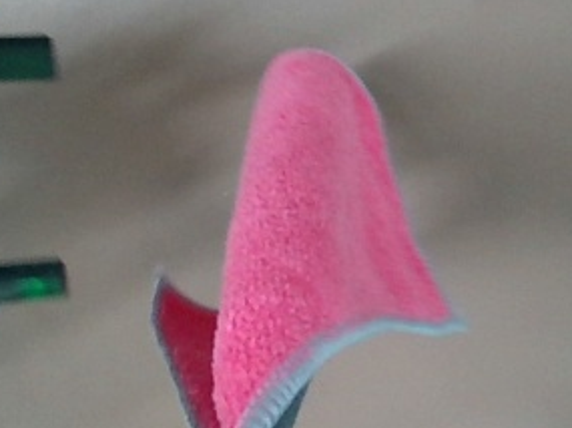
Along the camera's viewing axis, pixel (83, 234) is 58 centimeters out.
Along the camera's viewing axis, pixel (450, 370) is 58 centimeters out.
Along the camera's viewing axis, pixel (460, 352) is 58 centimeters out.
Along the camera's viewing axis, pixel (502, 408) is 59 centimeters out.
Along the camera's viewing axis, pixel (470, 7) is 50 centimeters out.
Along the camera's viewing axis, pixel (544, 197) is 53 centimeters out.
